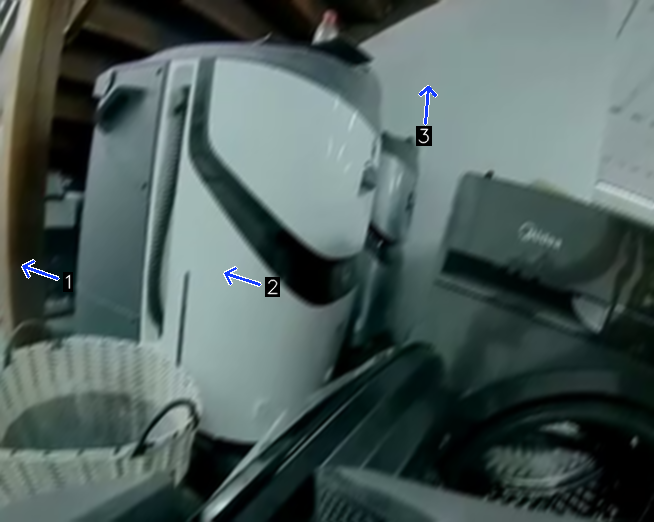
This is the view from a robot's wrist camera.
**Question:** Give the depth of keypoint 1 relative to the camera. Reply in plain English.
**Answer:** 964mm, roughly.

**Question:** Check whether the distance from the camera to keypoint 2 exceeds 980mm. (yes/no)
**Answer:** No.

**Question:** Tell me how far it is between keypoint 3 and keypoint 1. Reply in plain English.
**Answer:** That's roughly 2006mm.

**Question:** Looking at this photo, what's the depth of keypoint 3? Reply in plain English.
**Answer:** It's 1715mm away.

